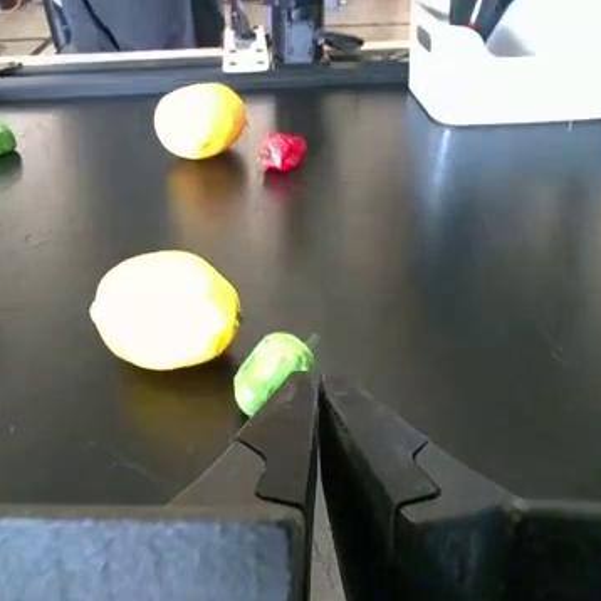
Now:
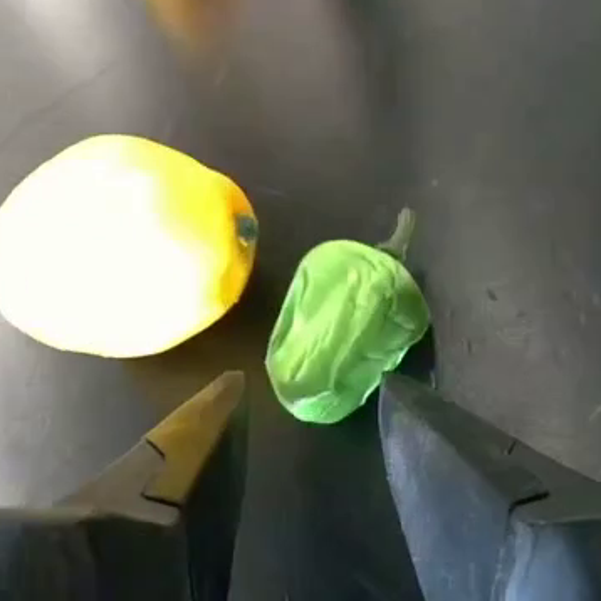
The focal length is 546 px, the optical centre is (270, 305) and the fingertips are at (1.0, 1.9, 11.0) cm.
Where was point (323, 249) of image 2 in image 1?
[275, 335]
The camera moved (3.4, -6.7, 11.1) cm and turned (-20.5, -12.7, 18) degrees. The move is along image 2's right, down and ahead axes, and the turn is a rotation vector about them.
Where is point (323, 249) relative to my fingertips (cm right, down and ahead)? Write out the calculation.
In image 1: (275, 335)
Lens distortion: small
Without the rotation = (275, 335) rotated by (20.5, 12.7, -18) degrees = (378, 111)
Shift in y = 111 - 249 = -138 px
Pixels from centre = 111 - 305 = -194 px
Depth = (focal length × move down - pixels from centre × move ahead) / shift = (546 × (-6.7) - (-194) × 11.1) / (-138) = (-3658.2 - (-2153.4)) / (-138) = -1504.8 / (-138) = 10.9 cm
Right of the camera = (x - centre x) × depth / focal length = (323 - 270) × 10.9 / 546 = 1.1 cm
Down from the camera = (y - centre y) × depth / focal length = (249 - 305) × 10.9 / 546 = -1.1 cm
Offset = (right, down, depth) - fingertips = (1.1, -1.1, 10.9) - (1.0, 1.9, 11.0) = (0.1, -3.0, -0.1) cm
Between the fingers? no
